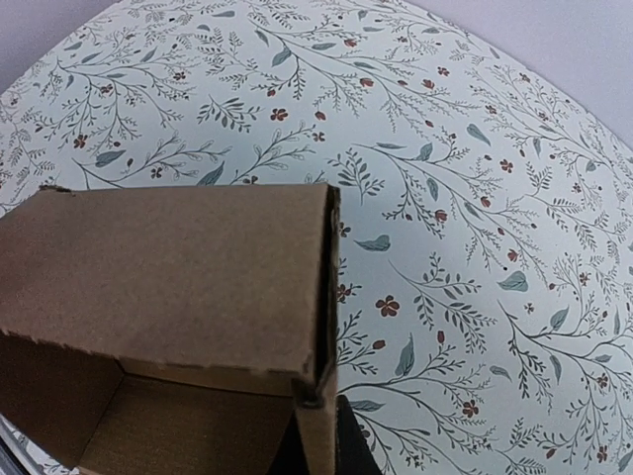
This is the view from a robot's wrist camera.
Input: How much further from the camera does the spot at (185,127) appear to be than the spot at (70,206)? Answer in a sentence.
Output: The depth gap between the spot at (70,206) and the farther spot at (185,127) is 21.0 cm.
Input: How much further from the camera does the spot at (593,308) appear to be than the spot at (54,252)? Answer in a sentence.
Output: The depth gap between the spot at (54,252) and the farther spot at (593,308) is 19.1 cm.
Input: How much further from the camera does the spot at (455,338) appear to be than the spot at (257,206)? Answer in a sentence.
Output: The depth gap between the spot at (257,206) and the farther spot at (455,338) is 15.9 cm.
